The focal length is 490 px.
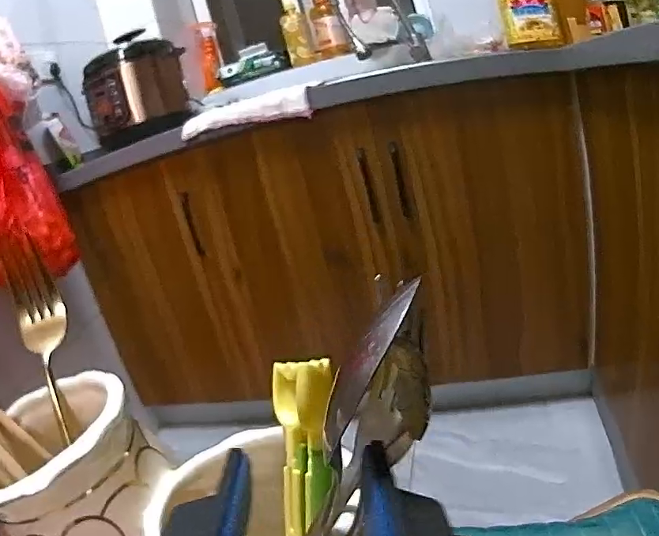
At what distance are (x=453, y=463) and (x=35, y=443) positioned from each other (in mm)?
947

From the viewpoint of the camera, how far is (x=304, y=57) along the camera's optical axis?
4.684ft

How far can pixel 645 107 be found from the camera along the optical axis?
0.513 meters

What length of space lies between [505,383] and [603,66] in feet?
2.417

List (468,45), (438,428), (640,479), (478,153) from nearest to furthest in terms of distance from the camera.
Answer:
(640,479), (478,153), (438,428), (468,45)

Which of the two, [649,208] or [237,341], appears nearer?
[649,208]

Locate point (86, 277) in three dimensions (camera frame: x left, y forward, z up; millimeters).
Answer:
(639, 1177, -7)

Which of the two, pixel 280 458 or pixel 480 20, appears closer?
pixel 280 458

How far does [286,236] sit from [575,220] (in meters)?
0.605

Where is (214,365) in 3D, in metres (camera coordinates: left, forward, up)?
(0.293, 1.200, -0.245)

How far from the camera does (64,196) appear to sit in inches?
43.24

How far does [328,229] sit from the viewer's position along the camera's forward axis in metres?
1.011

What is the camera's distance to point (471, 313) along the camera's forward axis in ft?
3.337

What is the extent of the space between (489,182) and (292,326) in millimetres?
539

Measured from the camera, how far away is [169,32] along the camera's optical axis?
140.5 cm

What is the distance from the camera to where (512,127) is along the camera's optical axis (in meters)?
0.867

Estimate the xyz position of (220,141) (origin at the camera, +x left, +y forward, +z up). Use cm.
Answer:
(22.5, 98.4, 26.9)

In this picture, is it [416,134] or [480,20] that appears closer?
[416,134]

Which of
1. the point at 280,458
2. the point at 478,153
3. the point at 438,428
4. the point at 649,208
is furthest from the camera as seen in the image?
the point at 438,428

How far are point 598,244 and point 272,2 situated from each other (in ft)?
4.202

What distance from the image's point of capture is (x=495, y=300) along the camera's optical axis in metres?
0.996

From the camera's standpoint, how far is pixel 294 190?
99.5 cm

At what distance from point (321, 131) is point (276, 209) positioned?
19.1 cm
